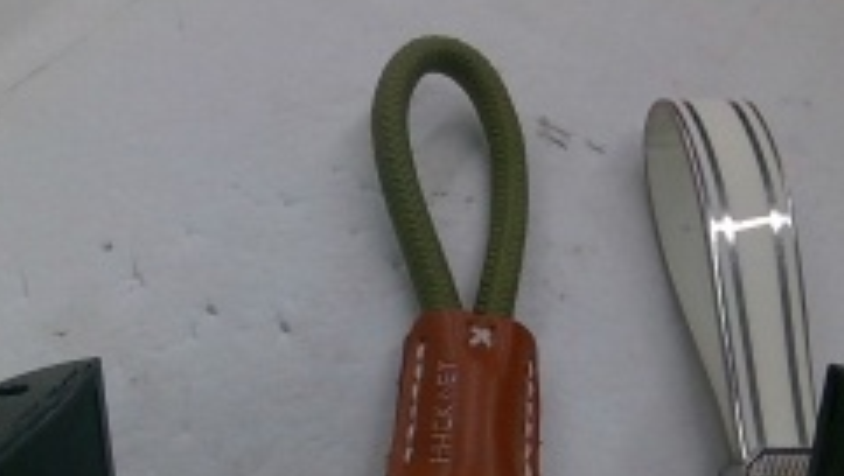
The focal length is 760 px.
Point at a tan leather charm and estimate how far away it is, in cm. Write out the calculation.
Position in the image: (467, 439)
Opposite edges: (393, 432), (537, 432)
Size in pixels = 537 - 393 = 144 px
True size ~ 2.3 cm
Depth = focal length * true size / size in pixels = 760 * 2.3 / 144 = 12.1 cm
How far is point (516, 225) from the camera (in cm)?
14.4
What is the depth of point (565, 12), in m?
0.182
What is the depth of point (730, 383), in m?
0.125
